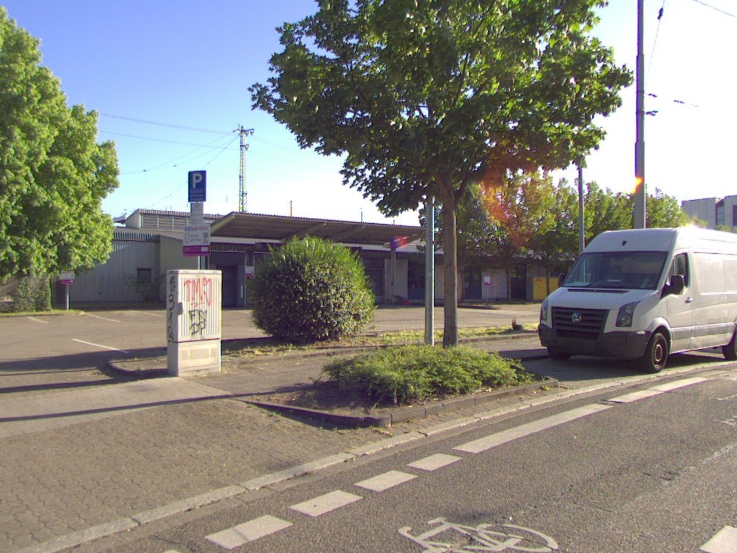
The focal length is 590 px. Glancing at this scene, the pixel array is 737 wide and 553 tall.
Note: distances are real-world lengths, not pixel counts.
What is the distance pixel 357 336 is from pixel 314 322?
107 cm

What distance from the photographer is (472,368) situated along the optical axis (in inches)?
319

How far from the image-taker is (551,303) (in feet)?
37.8

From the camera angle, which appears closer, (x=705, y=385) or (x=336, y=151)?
(x=336, y=151)

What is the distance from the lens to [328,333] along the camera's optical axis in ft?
39.1

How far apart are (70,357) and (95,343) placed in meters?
2.69

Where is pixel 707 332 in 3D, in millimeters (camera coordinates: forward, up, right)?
(12129, -1026, 6367)

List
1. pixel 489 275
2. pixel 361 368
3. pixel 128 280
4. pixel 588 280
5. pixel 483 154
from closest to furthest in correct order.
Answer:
pixel 361 368, pixel 483 154, pixel 588 280, pixel 128 280, pixel 489 275

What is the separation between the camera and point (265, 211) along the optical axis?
3189 cm

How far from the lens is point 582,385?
30.1 feet

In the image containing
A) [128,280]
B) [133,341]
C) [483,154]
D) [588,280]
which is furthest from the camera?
[128,280]

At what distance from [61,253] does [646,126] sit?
2367 centimetres

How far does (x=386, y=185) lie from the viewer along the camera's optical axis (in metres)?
8.32

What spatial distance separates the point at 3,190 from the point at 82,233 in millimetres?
4305

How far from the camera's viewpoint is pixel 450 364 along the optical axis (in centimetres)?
780

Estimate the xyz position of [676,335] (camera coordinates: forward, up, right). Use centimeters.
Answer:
(1121, -100, 537)

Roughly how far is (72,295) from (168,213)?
11.1 m

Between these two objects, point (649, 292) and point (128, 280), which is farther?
point (128, 280)

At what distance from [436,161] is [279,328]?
5.37 meters

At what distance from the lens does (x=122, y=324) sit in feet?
64.5

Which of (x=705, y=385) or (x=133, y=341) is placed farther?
(x=133, y=341)

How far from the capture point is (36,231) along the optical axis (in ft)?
82.5

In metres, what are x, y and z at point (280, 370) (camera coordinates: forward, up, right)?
(8.89, -1.37, -1.34)
